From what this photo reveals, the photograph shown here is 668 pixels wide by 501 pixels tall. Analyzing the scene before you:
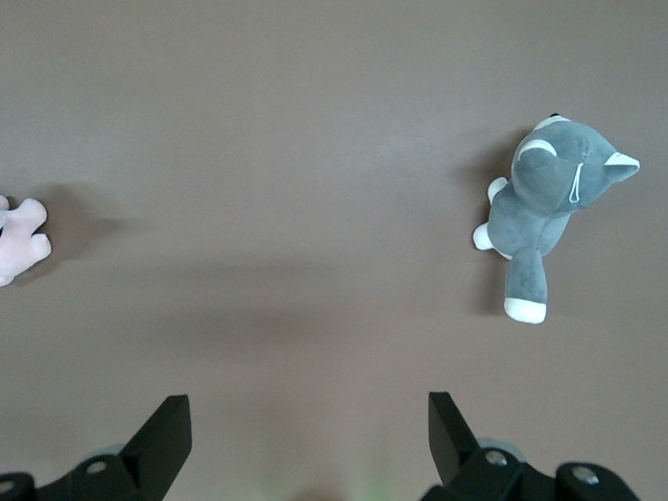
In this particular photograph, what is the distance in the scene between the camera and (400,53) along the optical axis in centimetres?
58.8

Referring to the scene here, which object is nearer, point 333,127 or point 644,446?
point 333,127

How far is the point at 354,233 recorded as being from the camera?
0.628 meters

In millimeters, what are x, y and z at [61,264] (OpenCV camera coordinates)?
(-442, 20, 642)

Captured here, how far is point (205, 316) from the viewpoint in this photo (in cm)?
65.1

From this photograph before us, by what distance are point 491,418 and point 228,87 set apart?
67.4 centimetres

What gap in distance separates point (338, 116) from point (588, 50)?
0.376m

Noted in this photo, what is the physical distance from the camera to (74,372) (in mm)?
668

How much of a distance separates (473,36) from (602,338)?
0.514 meters

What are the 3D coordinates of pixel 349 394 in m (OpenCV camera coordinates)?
(0.021, 0.235, 0.667)

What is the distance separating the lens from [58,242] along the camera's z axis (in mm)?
636

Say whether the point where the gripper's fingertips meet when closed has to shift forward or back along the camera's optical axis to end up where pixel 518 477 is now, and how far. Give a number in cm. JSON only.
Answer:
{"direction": "back", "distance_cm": 6.6}

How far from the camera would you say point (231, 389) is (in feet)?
2.192

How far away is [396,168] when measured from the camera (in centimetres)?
61.3

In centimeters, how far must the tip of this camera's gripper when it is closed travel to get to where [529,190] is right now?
43.5

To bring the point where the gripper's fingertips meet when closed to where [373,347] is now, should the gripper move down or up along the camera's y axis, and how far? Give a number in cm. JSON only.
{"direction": "down", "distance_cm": 9.4}

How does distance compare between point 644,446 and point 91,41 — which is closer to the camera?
point 91,41

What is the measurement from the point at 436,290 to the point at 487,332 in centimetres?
10.9

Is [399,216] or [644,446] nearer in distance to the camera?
[399,216]

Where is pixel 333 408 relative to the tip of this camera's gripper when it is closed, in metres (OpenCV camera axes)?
(0.006, 0.201, 0.507)

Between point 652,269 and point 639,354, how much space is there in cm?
14.0

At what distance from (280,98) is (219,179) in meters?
0.152

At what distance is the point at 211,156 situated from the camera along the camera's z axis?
2.014 feet

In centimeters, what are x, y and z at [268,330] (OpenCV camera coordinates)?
(-10.9, 12.6, 65.3)

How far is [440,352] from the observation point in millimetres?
654
